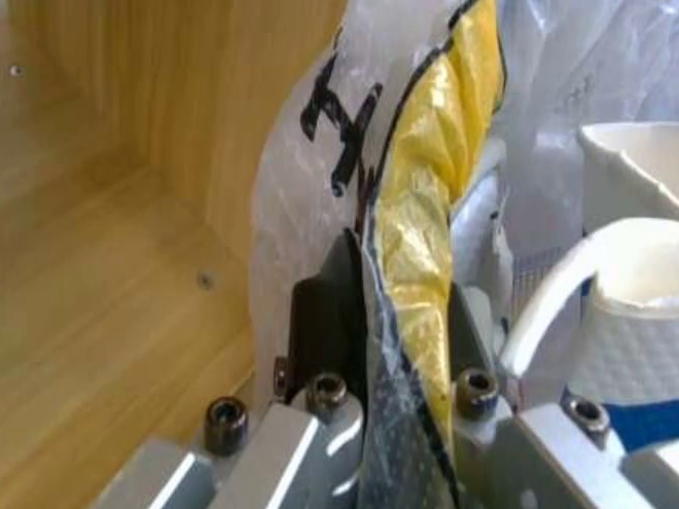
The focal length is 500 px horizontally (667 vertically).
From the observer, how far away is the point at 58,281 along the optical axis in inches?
14.13

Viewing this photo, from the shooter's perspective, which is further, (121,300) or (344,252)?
(121,300)

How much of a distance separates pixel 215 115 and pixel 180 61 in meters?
0.041

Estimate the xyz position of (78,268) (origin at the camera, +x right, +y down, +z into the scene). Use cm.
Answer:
(-19.6, 0.8, 36.9)

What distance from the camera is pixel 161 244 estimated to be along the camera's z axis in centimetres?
40.7

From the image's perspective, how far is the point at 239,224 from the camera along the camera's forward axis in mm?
410

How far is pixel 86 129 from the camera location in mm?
449

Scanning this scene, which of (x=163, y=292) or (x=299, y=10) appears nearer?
(x=299, y=10)

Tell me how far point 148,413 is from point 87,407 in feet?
0.124

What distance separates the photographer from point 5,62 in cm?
46.7

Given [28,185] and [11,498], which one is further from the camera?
[28,185]

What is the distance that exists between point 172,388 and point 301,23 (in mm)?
201

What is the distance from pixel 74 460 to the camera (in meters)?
0.297

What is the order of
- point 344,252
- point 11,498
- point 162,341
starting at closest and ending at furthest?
1. point 344,252
2. point 11,498
3. point 162,341

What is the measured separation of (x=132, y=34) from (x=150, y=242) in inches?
4.91

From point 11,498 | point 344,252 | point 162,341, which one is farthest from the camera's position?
point 162,341

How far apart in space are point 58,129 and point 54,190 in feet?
0.201

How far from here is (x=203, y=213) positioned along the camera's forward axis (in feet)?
1.402

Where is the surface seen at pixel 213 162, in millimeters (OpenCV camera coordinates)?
(-100, -54, 396)

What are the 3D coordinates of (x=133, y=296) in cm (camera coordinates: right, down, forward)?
(-15.5, 2.4, 37.2)

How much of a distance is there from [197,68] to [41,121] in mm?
175

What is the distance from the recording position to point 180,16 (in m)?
0.361

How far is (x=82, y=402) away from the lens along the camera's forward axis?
31.7cm
